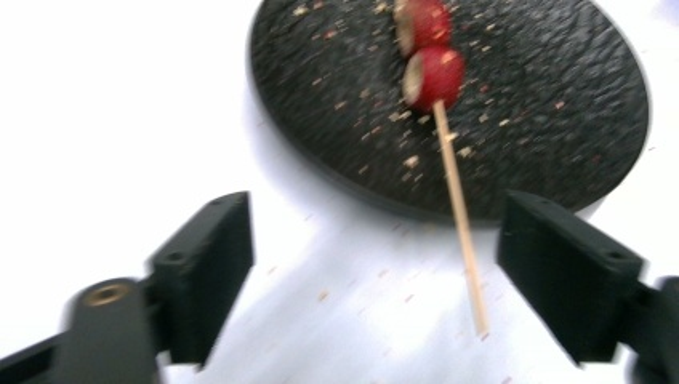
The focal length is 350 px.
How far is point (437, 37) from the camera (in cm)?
17.4
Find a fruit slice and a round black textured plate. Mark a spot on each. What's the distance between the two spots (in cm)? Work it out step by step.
Fruit slice: pixel (434, 68), depth ≈ 16.0 cm
Round black textured plate: pixel (548, 116), depth ≈ 18.1 cm
Offset across the image ≈ 6.8 cm
Depth offset = 18.1 − 16.0 = 2.1 cm
Total distance = √(offset across the image² + depth offset²) = √(6.8² + 2.1²) = 7.1 cm
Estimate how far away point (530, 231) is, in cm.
8.4
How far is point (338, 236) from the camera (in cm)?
15.6
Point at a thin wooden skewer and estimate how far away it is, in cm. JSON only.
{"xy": [439, 108], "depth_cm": 16.5}
